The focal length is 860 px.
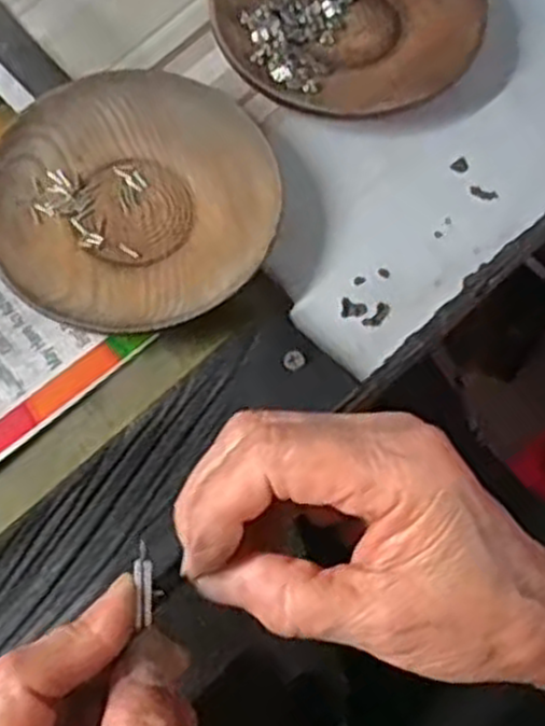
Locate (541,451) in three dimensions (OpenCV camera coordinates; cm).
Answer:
(32.6, 10.8, 104.4)

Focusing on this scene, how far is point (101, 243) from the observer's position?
1.119 feet

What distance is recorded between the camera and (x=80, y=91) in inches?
14.32

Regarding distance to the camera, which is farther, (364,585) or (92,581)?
(92,581)

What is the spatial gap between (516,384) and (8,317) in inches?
31.57

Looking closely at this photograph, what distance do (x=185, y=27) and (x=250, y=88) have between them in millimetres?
45

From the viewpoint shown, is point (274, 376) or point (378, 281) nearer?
point (274, 376)

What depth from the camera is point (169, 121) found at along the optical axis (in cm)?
36.0

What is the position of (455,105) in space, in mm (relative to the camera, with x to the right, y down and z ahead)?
(78, -110, 381)

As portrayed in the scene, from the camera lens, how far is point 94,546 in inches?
11.39

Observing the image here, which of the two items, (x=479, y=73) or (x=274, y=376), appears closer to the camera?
(x=274, y=376)

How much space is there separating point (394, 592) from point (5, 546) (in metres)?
0.137

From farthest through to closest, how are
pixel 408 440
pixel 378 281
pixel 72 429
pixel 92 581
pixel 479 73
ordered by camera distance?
pixel 479 73 → pixel 378 281 → pixel 72 429 → pixel 92 581 → pixel 408 440

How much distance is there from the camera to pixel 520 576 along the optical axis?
9.39 inches

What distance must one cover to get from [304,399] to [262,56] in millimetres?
160

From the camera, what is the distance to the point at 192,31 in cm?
38.4

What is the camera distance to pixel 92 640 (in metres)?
0.219

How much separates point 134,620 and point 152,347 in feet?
0.408

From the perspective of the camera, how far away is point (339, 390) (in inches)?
12.36

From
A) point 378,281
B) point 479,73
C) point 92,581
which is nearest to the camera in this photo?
point 92,581

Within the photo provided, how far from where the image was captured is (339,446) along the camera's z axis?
226mm

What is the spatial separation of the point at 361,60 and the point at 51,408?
203 millimetres

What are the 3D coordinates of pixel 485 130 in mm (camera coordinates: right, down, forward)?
(91, -99, 380)
